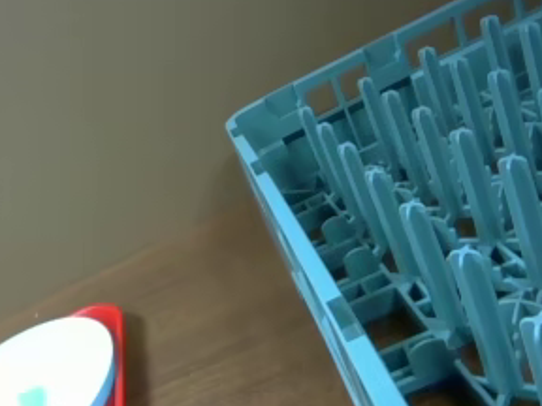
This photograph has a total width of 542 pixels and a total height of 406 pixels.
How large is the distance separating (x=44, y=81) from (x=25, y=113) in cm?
3.6

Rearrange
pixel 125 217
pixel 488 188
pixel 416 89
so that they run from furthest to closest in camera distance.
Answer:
pixel 125 217
pixel 416 89
pixel 488 188

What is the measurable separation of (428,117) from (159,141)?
0.280 meters

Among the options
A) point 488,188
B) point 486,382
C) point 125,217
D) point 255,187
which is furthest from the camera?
point 125,217

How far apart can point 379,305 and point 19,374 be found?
30.4 centimetres

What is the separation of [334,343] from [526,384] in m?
0.086

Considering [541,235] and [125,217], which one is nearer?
[541,235]

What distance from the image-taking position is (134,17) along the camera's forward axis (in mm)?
545

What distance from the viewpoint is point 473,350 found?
1.116 ft

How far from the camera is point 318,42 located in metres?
0.592

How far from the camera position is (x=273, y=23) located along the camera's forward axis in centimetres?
57.6

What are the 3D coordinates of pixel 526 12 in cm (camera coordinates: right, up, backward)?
(21.5, 16.4, -56.1)

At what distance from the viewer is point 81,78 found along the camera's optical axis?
554 mm

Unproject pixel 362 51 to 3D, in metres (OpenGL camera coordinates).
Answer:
(0.077, 0.131, -0.548)

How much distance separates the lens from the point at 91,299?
580 millimetres

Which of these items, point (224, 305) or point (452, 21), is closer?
point (224, 305)

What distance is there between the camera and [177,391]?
0.410 metres

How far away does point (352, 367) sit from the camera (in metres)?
0.230

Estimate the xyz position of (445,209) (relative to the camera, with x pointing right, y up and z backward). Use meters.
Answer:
(0.116, -0.005, -0.437)

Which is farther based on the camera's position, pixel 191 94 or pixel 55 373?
pixel 191 94

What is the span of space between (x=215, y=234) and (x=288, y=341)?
0.203 meters

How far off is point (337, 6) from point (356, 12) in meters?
0.019

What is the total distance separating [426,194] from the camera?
482 millimetres
